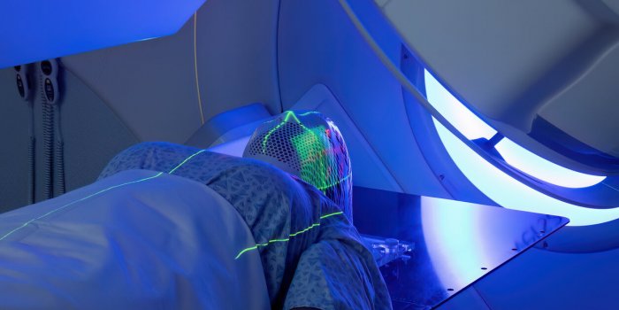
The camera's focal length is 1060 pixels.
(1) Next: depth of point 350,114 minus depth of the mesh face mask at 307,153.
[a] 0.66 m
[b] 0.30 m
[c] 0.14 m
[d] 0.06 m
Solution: a
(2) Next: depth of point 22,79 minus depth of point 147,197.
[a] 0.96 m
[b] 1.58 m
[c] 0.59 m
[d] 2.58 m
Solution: b
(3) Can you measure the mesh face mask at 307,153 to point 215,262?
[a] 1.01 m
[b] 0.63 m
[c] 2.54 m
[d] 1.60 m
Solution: b
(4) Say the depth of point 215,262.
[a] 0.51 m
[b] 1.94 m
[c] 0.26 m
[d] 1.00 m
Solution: b
